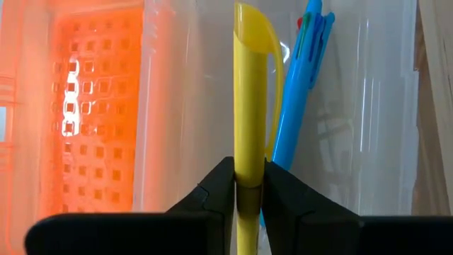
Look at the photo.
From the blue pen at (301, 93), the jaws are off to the left as seen in the photo.
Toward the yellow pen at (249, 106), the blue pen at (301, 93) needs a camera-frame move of 0.04 m left, 0.01 m down and 0.06 m back.
